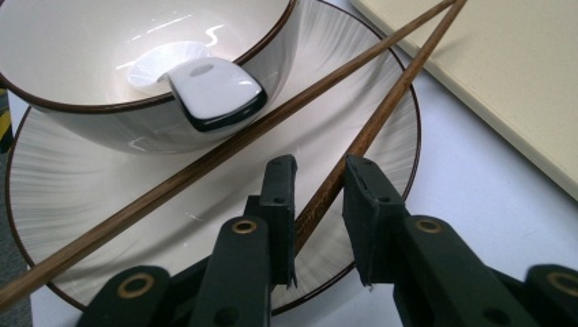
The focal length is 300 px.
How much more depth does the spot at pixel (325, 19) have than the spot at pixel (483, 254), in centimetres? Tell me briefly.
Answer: 4.0 cm more distance.
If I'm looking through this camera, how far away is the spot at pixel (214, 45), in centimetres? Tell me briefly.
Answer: 16.2 cm from the camera.
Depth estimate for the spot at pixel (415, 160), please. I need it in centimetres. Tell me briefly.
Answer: Its depth is about 11.6 cm.
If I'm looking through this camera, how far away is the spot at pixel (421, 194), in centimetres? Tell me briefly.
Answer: I'd estimate 14.2 cm.
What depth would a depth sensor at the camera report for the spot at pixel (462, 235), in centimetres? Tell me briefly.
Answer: That's 13.2 cm.
